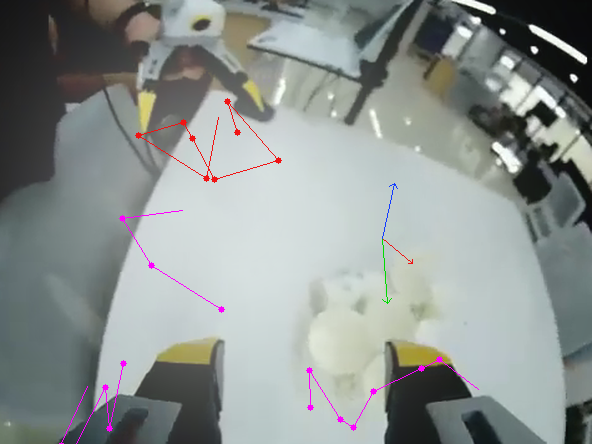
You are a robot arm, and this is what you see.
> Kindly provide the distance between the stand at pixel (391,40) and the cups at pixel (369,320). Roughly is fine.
Somewhere around 67 cm.
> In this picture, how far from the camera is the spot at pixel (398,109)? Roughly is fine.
About 315 cm from the camera.
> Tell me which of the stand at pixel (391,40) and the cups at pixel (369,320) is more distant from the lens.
the stand
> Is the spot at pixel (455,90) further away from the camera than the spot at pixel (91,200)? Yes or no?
Yes.
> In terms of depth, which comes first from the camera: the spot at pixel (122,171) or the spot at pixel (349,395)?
It's the spot at pixel (349,395).
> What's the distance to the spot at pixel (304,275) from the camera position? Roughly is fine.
I'd estimate 38 cm.
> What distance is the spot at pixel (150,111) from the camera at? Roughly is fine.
It's 21 cm away.
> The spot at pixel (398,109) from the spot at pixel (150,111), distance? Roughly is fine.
About 360 cm, straight-line.
